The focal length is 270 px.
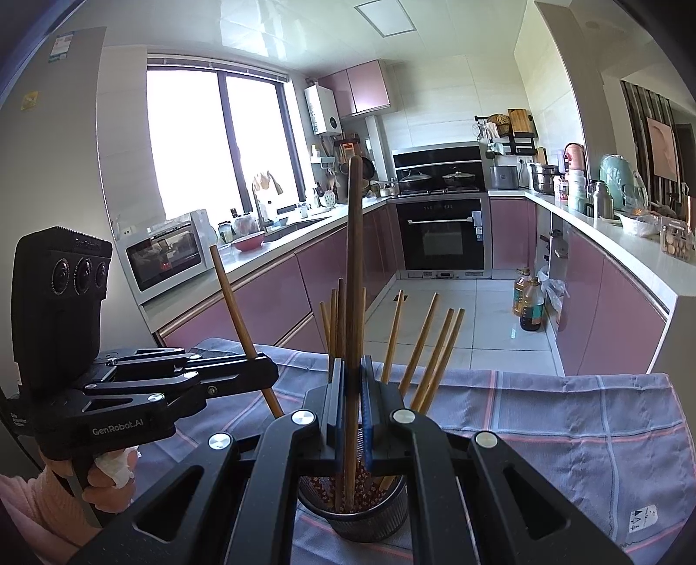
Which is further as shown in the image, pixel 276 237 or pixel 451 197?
pixel 451 197

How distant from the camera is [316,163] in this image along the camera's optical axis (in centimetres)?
216.4

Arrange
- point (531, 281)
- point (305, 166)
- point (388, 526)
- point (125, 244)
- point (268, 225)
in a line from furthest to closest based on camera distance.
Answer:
1. point (305, 166)
2. point (268, 225)
3. point (531, 281)
4. point (125, 244)
5. point (388, 526)

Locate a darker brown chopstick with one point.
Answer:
[354,260]

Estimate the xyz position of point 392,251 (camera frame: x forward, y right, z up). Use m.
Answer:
(2.389, 0.391, 0.451)

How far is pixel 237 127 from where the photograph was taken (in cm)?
153.5

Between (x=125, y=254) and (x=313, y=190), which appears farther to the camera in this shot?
(x=313, y=190)

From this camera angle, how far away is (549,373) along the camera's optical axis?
3.474 ft

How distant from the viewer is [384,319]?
6.271ft

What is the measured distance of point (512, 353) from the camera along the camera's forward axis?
50.52 inches

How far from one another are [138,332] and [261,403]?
15.71 inches

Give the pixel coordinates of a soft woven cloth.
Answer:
(587, 417)

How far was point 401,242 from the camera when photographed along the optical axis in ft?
7.682

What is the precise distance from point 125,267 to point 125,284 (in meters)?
0.301

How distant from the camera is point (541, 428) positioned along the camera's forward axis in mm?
217

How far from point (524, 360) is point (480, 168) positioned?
174.2 cm

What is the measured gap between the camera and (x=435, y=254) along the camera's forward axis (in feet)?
7.421

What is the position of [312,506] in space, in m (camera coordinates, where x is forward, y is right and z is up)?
(0.139, -0.025, -0.137)

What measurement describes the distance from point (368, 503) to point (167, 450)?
0.324 m
